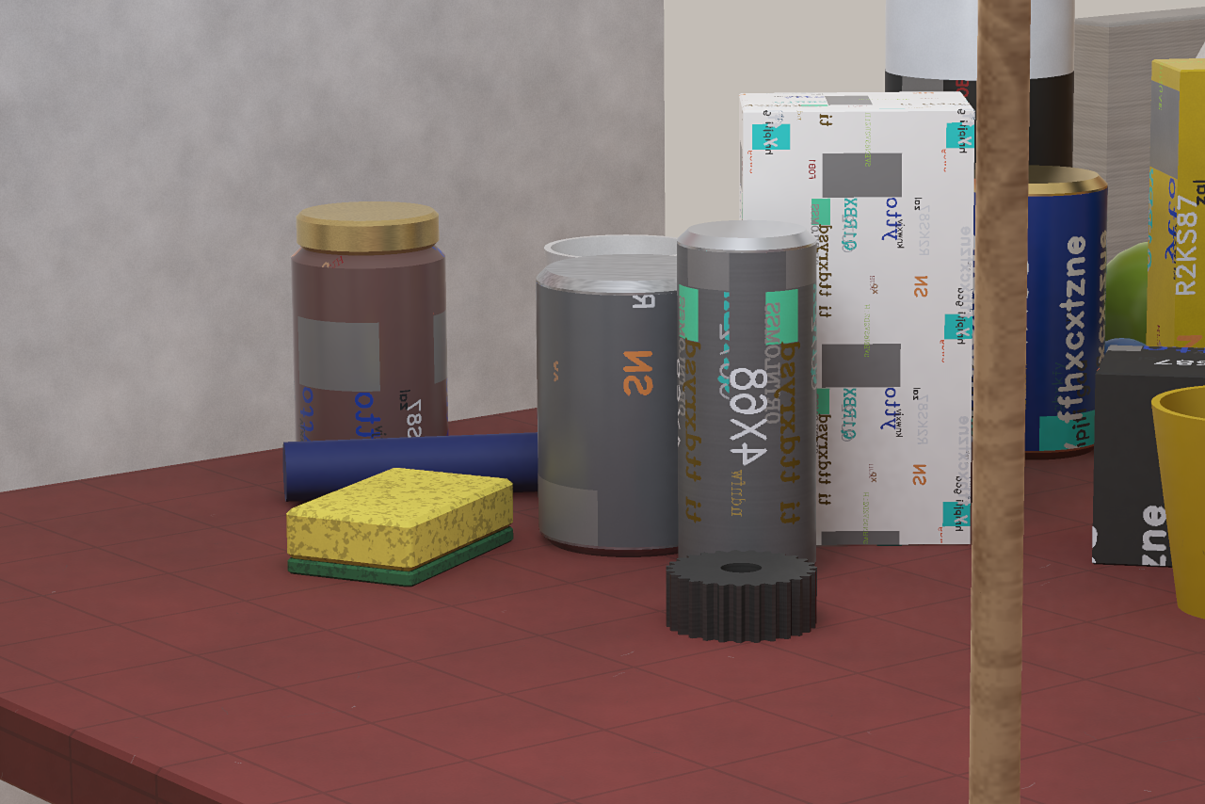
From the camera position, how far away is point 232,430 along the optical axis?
2034mm

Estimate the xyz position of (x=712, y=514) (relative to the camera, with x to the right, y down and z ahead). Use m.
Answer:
(0.042, 0.043, 1.438)

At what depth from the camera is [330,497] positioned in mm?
1484

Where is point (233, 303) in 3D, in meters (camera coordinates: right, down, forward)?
(-0.196, -0.052, 2.022)

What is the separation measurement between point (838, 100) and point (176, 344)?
60.2 cm

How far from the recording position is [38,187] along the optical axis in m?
1.94

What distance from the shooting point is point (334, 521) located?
145.5 centimetres

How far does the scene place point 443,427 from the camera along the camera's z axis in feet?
5.47

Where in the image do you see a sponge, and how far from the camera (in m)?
(399, 526), 1.442 m

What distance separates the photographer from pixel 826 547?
4.936 feet

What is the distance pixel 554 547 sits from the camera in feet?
4.95

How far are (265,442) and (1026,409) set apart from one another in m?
0.54

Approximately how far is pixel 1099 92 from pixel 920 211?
207.3 centimetres

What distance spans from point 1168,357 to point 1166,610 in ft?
0.42

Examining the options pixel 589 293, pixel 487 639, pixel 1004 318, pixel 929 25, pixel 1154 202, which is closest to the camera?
pixel 1004 318

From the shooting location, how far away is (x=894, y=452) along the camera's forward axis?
4.913 ft

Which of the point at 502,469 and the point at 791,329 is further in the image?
the point at 502,469

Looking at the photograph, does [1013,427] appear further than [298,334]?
No
